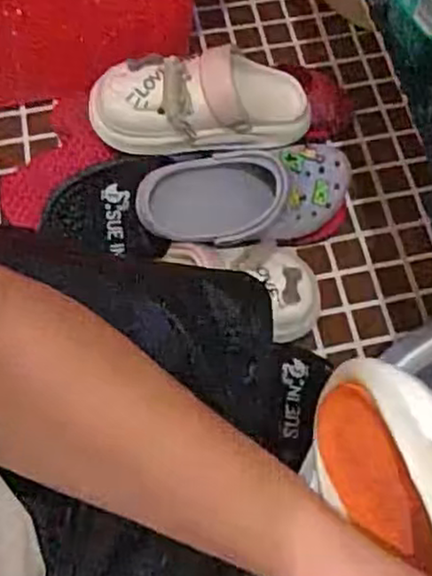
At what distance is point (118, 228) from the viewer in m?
0.752

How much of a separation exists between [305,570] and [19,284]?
0.191m

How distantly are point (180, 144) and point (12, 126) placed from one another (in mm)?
273

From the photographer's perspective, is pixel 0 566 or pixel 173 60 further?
pixel 173 60

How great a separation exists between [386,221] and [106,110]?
377 millimetres

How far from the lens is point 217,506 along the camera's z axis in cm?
33.8

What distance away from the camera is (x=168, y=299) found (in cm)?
76.1

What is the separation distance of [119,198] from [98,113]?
94 mm

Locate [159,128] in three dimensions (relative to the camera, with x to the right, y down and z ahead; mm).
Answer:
(-61, -172, 735)

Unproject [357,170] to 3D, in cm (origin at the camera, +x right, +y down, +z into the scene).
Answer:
(18.3, -15.3, 89.3)

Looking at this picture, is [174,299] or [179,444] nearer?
[179,444]

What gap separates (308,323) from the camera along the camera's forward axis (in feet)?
2.587

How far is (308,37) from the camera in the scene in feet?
3.221

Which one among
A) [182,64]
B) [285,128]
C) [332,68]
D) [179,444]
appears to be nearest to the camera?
[179,444]

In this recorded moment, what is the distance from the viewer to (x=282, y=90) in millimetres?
796

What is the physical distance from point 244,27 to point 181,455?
799 mm

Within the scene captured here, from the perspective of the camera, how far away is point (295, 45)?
968mm

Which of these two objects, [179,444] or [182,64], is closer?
[179,444]

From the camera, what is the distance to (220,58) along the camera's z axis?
2.389 feet

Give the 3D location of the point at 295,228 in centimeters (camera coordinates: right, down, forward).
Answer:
(8.9, -6.8, 77.5)

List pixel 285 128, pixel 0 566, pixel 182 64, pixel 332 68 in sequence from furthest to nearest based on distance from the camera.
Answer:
pixel 332 68 → pixel 285 128 → pixel 182 64 → pixel 0 566

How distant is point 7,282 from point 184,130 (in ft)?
1.387

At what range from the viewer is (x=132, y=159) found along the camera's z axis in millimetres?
774
